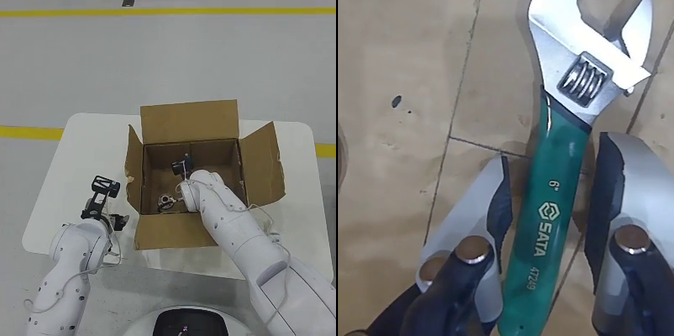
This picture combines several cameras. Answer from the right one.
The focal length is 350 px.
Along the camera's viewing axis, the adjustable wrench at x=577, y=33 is 10.5 centimetres out.
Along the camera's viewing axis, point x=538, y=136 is 12.2 centimetres out.
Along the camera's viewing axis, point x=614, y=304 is 8.1 centimetres out.
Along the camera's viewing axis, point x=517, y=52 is 11.4 centimetres out.
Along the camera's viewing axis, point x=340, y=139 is 13.1 centimetres out.
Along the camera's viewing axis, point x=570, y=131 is 11.7 centimetres out.
